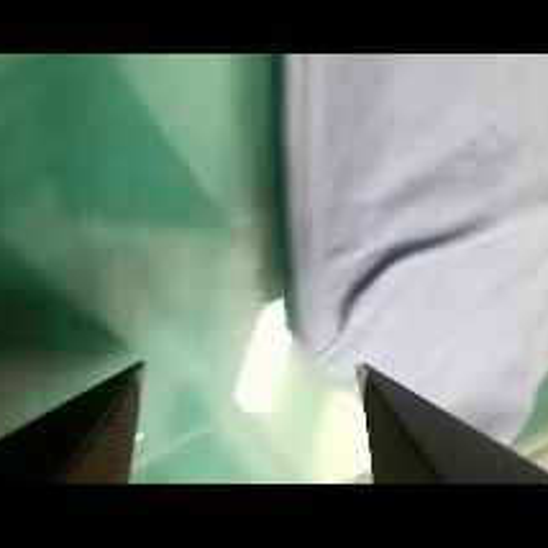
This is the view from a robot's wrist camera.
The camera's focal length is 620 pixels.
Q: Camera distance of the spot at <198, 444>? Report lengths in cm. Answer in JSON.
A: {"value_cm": 22.7}
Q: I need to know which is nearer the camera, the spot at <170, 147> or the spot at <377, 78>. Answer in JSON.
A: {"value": "spot at <170, 147>"}
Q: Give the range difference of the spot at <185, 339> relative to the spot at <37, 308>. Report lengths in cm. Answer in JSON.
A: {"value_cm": 3.8}
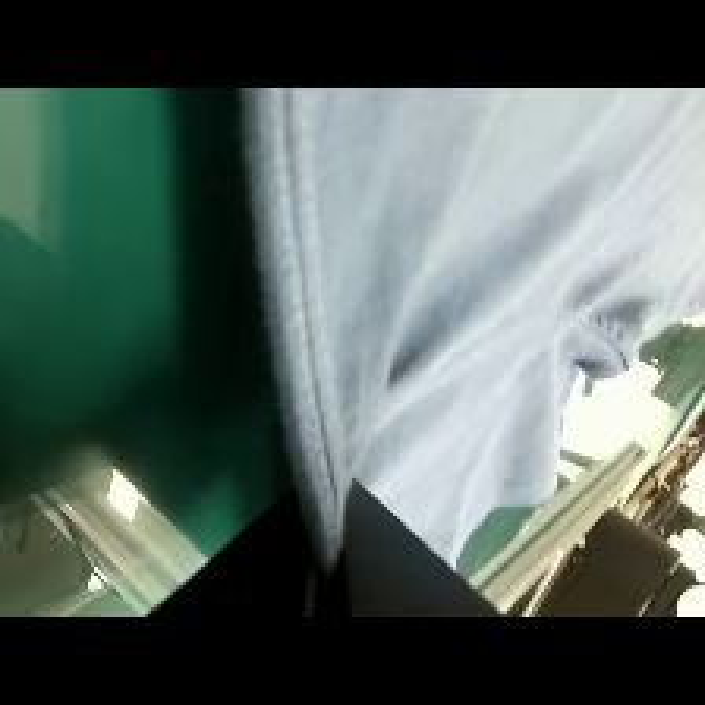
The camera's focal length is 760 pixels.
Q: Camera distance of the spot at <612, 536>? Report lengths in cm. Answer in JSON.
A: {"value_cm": 71.4}
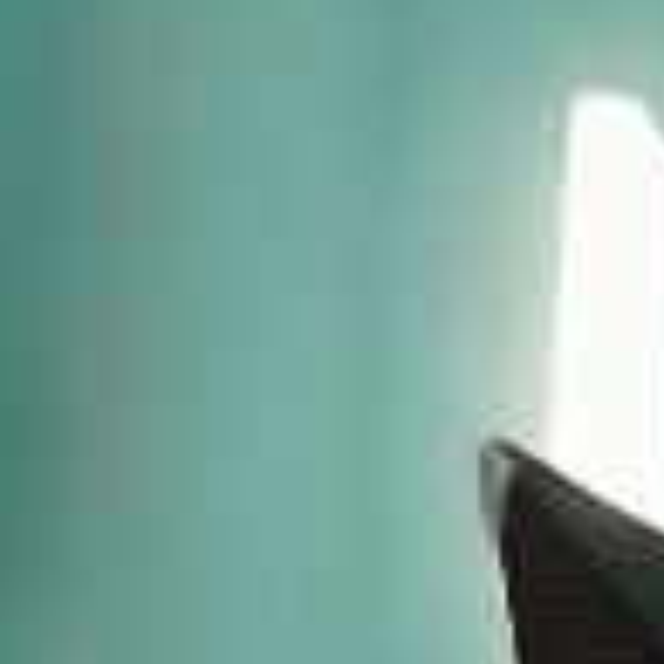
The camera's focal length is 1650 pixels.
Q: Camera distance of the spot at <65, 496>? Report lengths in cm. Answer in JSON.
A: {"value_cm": 36.5}
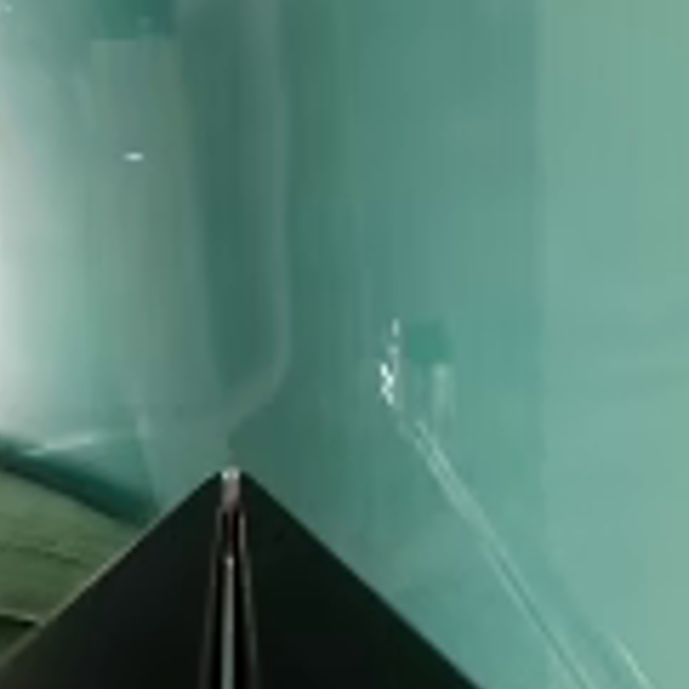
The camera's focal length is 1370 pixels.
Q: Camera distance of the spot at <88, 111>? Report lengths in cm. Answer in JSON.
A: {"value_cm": 34.5}
